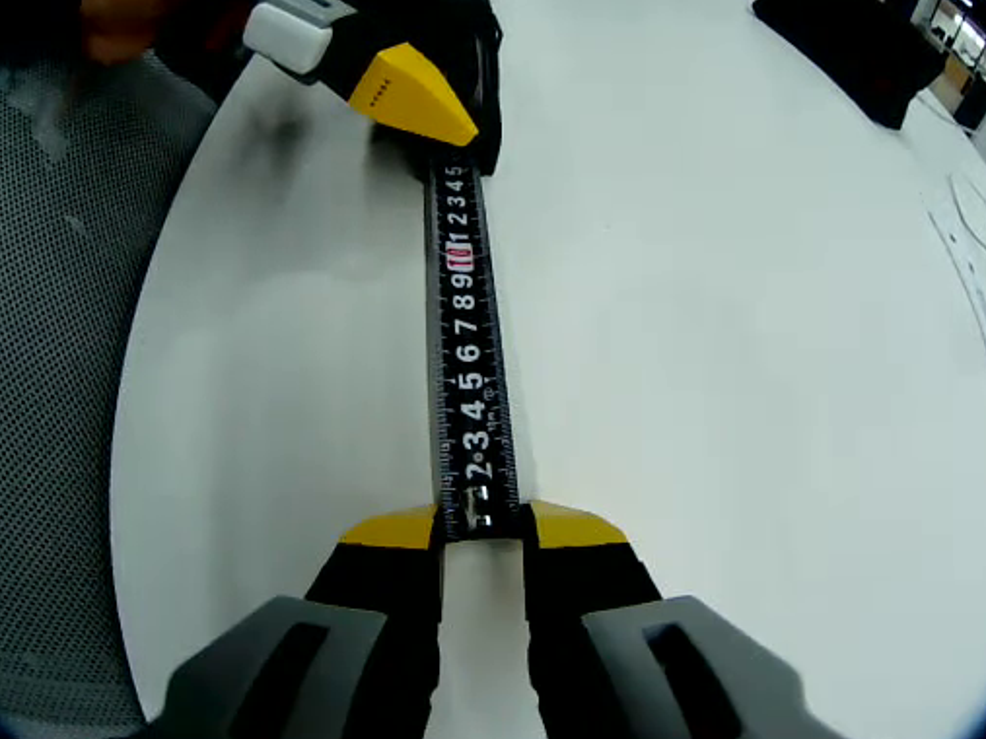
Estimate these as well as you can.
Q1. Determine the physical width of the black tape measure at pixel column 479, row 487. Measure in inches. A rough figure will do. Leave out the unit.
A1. 1

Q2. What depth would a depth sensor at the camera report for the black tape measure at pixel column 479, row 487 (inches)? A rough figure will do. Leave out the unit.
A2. 5

